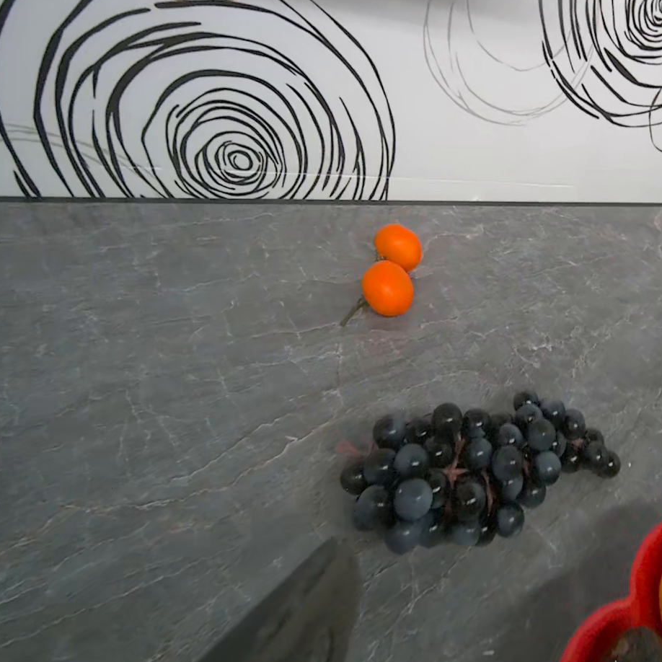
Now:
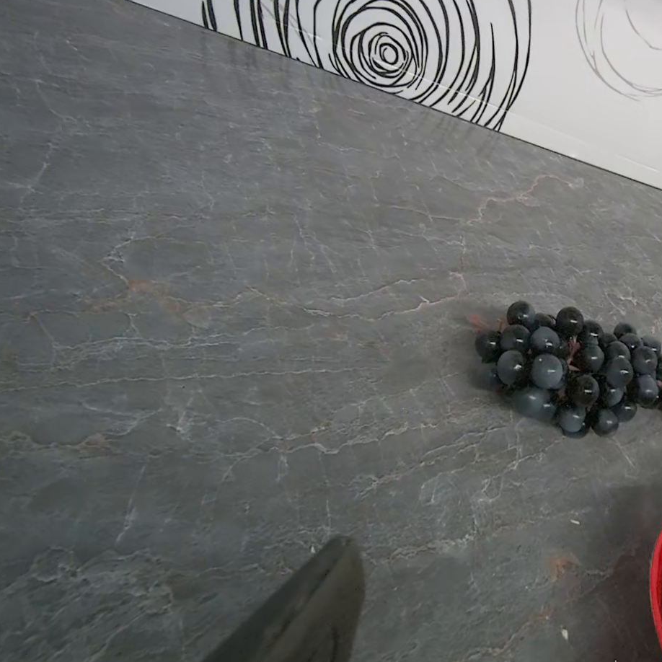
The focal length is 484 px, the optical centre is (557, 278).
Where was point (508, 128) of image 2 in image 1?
[396, 193]
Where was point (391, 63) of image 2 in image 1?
[247, 168]
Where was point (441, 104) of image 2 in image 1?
[315, 192]
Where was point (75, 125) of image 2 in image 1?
out of view
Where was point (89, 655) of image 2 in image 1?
out of view
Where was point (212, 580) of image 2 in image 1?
out of view
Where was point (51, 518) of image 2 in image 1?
out of view
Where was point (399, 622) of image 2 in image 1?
out of view
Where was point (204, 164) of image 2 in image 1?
[8, 369]
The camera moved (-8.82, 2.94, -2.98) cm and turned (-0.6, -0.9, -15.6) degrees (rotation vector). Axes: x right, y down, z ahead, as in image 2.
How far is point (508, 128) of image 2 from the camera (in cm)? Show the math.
In image 1: (396, 193)
Lens distortion: small, but non-square pixels can throw off triangulation
Estimated depth ≈ 61.4 cm
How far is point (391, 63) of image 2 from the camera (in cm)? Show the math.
In image 1: (247, 168)
Lens distortion: small, but non-square pixels can throw off triangulation
Estimated depth ≈ 53.2 cm
